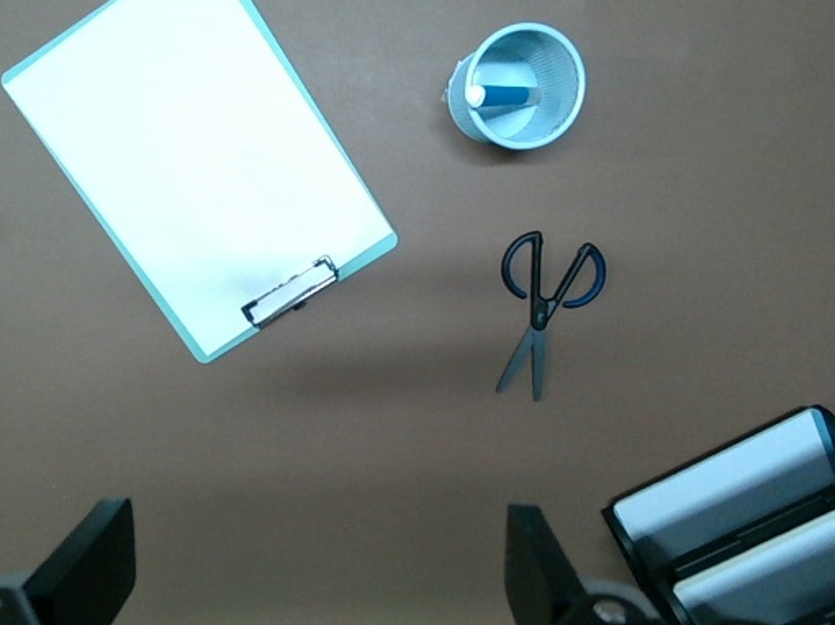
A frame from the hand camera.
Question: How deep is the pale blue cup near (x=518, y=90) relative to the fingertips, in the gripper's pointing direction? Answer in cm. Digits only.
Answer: 36.3

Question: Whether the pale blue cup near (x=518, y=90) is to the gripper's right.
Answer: yes

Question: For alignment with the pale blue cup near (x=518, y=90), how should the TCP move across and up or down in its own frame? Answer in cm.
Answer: right by 13.5; up by 17.8

